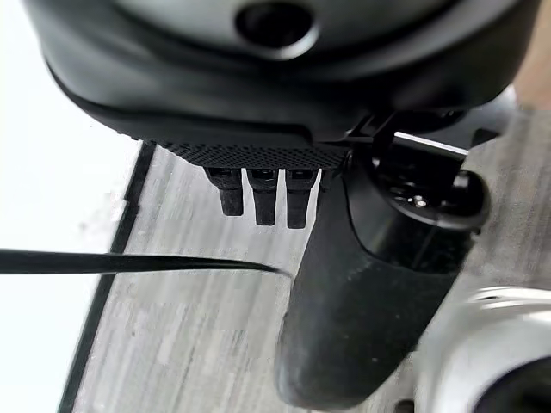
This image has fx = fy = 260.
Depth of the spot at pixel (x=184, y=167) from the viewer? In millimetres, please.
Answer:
About 692 mm.
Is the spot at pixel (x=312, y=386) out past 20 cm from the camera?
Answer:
No
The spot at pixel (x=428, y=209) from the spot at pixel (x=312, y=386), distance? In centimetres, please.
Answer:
Best guess: 8.5 cm.
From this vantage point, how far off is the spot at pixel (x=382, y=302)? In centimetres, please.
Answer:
Its depth is about 7.5 cm.
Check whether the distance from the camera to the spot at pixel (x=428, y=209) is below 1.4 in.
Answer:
No
